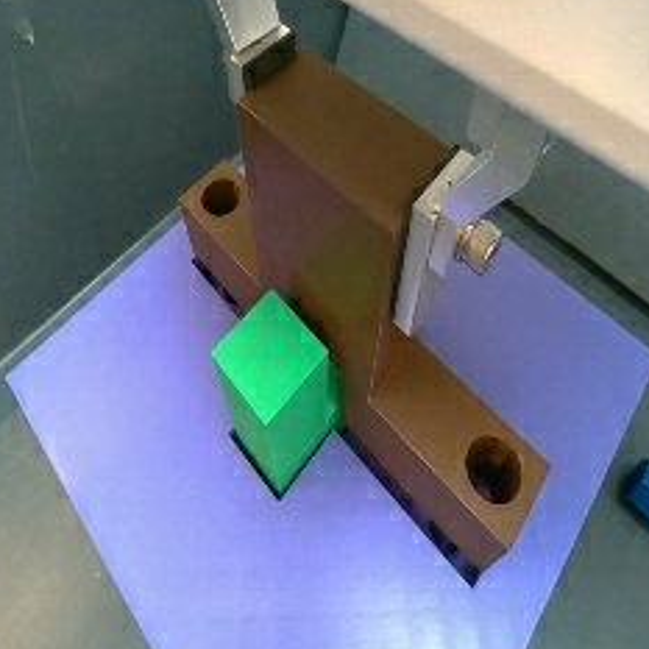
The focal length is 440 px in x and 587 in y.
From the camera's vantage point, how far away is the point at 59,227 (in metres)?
0.272

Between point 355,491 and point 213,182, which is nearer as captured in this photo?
point 355,491

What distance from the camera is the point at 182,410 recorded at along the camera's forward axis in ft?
0.664

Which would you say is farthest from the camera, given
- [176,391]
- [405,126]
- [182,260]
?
[182,260]

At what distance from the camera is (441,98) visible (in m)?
0.344

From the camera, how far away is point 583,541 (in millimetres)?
232

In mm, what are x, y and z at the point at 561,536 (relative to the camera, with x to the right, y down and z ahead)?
(98, 66, 180)

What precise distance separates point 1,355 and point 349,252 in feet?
0.849

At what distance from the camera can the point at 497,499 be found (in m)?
0.176

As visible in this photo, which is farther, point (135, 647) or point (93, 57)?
point (93, 57)

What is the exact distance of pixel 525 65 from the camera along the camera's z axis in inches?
2.62

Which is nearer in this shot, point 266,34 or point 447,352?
point 266,34

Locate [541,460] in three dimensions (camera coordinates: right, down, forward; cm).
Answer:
(7.9, 3.7, 15.8)

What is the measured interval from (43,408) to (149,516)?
0.228 ft

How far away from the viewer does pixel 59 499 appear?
235mm

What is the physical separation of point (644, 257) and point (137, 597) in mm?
327

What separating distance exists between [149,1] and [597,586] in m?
0.357

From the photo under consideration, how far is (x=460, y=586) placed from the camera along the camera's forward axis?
0.568 feet

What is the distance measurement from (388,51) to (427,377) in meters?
0.267

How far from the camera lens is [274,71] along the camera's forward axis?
0.136 m

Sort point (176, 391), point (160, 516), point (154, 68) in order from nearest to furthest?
point (160, 516)
point (176, 391)
point (154, 68)

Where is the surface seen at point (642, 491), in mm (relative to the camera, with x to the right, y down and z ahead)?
(164, 65, 227)

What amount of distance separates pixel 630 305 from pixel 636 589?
141 millimetres
